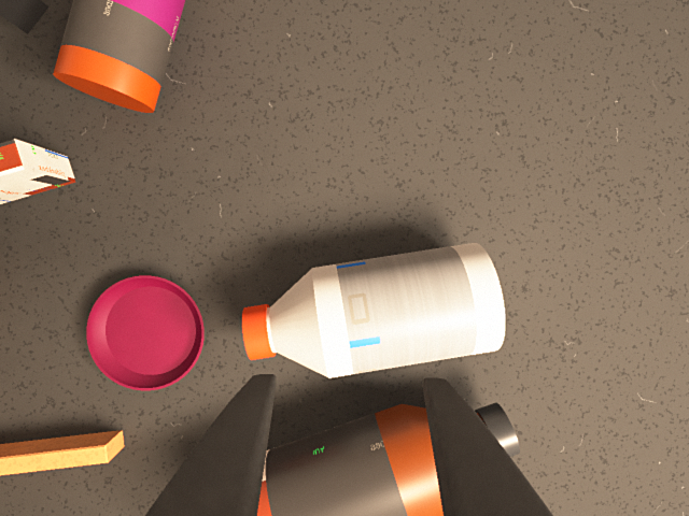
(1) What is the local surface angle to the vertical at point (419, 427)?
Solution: 29°
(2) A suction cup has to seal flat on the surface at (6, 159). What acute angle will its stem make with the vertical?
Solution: 0°
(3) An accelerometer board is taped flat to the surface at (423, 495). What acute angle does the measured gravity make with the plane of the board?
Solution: 85°
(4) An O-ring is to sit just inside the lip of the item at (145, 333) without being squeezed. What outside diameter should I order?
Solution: 6.8 cm
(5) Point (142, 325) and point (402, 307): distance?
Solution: 16.6 cm
